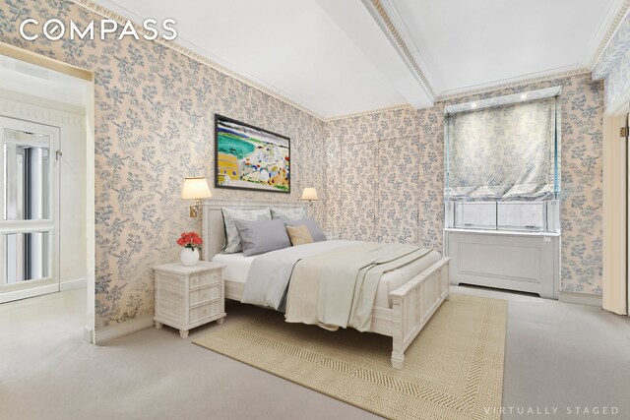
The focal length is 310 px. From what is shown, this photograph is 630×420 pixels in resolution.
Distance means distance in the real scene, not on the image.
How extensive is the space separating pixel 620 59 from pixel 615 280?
90.8 inches

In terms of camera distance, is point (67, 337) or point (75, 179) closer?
point (67, 337)

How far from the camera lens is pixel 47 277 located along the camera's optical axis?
159 inches

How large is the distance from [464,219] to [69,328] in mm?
5115

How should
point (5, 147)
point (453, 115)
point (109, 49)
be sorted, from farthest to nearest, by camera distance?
point (453, 115)
point (5, 147)
point (109, 49)

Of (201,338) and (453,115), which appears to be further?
(453,115)

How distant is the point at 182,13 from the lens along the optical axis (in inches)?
106

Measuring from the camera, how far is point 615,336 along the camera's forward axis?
271 cm

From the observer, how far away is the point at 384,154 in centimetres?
523

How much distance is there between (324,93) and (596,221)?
12.5ft

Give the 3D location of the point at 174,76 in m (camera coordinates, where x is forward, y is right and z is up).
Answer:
(3.12, -1.40, 1.34)

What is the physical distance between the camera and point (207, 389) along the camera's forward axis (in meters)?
1.91

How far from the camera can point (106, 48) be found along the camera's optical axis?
8.46ft

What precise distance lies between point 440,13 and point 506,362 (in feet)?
9.32

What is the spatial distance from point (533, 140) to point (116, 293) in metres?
5.20

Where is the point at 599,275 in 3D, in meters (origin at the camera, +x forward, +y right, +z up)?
(3.66, 3.34, -0.77)

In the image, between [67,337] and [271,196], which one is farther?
[271,196]

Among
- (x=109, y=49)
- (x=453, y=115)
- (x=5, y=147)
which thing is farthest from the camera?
(x=453, y=115)

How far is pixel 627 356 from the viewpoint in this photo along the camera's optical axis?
2318 mm

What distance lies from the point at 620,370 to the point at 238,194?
3794 mm

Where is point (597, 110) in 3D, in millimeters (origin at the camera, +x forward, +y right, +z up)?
(3684, 3331, 1174)

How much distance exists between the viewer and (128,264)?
9.00 ft

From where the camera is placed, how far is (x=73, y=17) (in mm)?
2381
